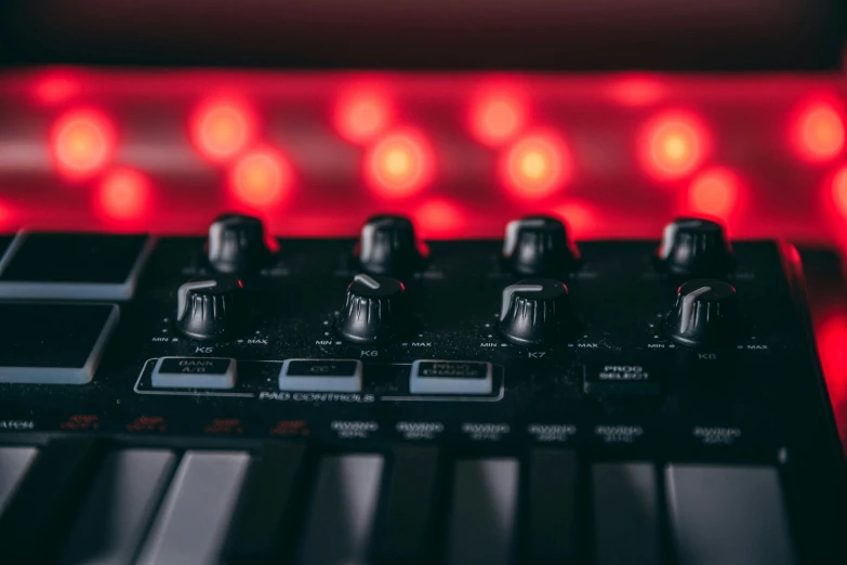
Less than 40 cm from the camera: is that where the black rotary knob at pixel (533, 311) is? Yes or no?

yes

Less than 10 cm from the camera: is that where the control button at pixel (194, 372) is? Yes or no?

no

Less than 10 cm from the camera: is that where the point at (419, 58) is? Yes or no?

no

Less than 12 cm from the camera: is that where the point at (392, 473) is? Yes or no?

no

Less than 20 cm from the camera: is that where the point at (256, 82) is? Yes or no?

no

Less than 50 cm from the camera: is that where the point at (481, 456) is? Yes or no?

yes

